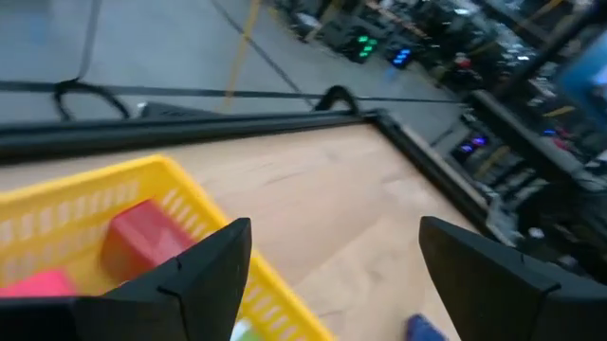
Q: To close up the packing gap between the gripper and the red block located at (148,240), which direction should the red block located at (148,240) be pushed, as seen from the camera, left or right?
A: Right
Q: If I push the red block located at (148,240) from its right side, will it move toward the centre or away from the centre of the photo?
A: Away from the centre
